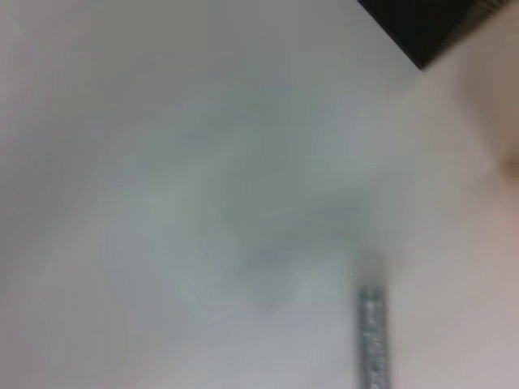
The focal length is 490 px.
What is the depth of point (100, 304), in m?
0.26
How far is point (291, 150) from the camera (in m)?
0.26
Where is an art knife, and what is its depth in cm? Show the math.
Location: (373, 332)
Endpoints: (358, 323), (385, 322)
Size in the image = √((385 − 358)² + (323 − 322)²) = 27 px
Actual size ≈ 1.4 cm
Distance = focal length × actual size ÷ size in the image = 490 × 1.4 ÷ 27 = 25.4 cm
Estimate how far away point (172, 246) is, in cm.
25.7
